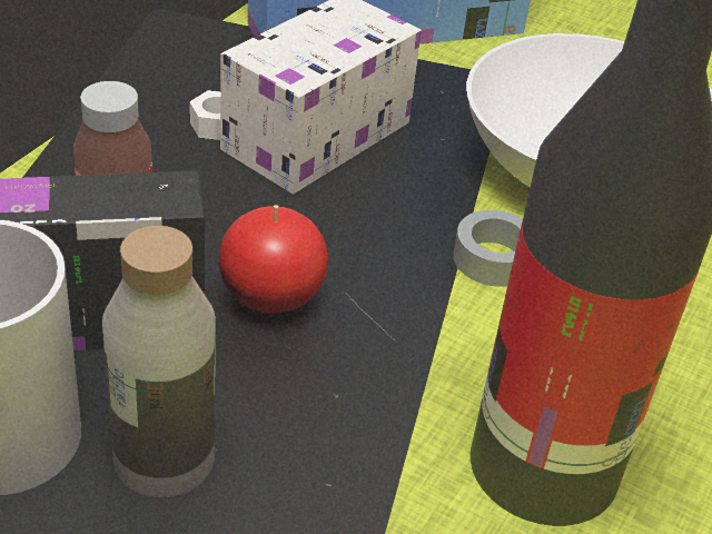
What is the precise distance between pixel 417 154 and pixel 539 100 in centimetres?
10.0

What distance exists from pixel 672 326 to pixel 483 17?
459mm

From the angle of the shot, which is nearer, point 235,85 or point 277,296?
point 277,296

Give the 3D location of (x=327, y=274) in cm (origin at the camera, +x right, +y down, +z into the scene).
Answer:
(-1.7, 0.4, 70.1)

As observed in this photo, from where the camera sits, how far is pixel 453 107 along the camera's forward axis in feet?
2.77

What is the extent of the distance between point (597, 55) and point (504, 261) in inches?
8.53

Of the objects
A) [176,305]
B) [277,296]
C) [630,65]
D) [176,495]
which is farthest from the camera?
[277,296]

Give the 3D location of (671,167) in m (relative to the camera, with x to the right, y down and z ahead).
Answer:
(0.118, -0.037, 0.449)

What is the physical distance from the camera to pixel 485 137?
0.74 metres

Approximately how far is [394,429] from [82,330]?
17.3cm

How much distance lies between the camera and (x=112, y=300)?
51.5 centimetres

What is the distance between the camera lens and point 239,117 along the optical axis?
754 mm

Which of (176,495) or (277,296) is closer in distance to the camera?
(176,495)

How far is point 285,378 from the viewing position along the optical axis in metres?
0.64

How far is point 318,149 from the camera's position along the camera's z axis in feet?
2.47

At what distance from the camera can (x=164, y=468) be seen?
1.822 ft

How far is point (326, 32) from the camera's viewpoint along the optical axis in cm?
76.4
